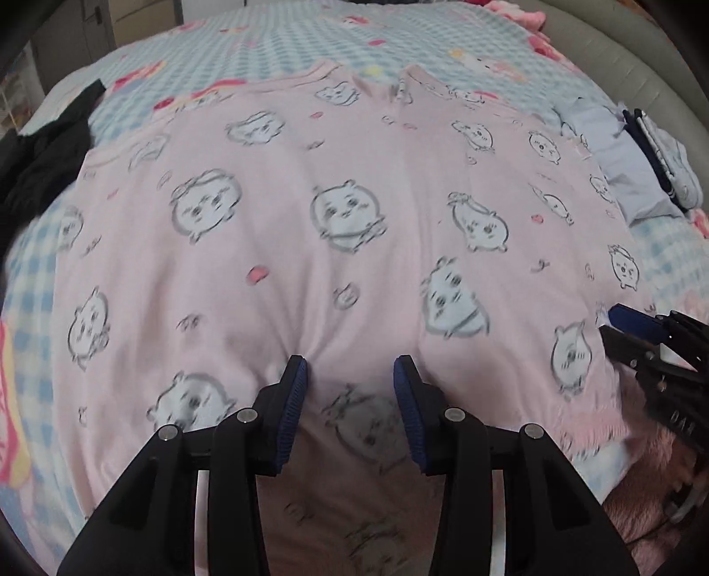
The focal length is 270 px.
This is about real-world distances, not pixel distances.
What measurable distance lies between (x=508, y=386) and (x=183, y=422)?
13.5cm

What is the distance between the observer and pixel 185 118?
0.523ft

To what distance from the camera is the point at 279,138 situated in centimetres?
15.1

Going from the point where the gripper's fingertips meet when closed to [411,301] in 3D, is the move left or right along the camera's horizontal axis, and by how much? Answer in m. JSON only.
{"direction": "right", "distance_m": 0.027}

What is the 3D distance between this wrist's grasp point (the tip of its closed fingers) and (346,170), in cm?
10.6

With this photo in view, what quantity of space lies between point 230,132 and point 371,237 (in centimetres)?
12.5

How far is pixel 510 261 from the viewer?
12.8cm

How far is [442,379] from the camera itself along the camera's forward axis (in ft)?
0.332

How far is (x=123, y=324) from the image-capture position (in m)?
0.093

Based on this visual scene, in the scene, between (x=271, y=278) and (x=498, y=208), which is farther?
(x=498, y=208)

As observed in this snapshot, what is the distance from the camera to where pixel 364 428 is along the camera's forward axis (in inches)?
3.63

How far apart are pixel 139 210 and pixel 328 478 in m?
0.167

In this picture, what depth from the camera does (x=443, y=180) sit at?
15.2 centimetres

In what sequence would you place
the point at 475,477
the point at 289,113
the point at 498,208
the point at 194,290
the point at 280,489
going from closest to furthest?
1. the point at 475,477
2. the point at 280,489
3. the point at 194,290
4. the point at 498,208
5. the point at 289,113

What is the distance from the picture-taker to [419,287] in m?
0.117

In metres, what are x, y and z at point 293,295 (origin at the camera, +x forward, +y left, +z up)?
(0.109, 0.022, -0.001)

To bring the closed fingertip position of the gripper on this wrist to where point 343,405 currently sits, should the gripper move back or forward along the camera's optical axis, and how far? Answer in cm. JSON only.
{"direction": "back", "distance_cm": 3.6}

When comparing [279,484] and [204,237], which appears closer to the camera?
[279,484]

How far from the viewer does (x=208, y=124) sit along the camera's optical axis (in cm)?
15.4

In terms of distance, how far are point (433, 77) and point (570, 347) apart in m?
0.302

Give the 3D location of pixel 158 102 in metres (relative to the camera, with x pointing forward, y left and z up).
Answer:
(0.198, 0.218, 0.221)

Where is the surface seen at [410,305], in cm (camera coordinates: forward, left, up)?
(11.3, -2.6, -0.5)

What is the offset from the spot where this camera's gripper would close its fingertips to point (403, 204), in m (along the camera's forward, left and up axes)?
(0.008, -0.030, 0.082)

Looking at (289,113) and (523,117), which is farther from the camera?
(523,117)

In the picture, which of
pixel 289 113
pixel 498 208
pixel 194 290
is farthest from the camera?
pixel 289 113

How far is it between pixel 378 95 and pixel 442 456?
0.838 feet

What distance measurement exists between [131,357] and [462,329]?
14.6 centimetres
